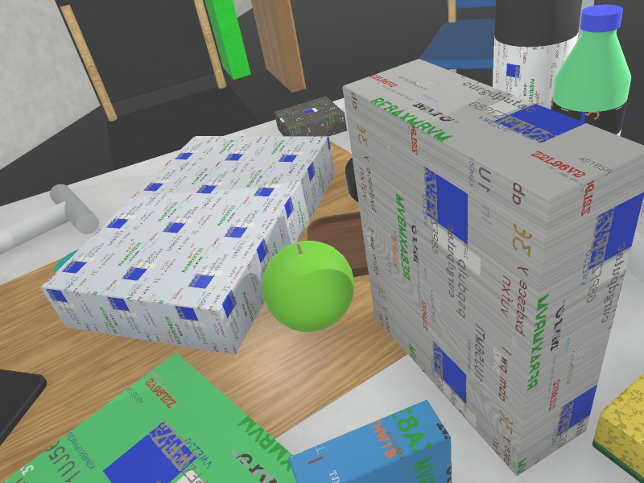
The hammer at (51, 219) appears at a camera distance of 65.1 cm.
The box at (196, 243) is at a depth of 49.7 cm.
The photo places the surface at (35, 390) at a depth of 44.5 cm.
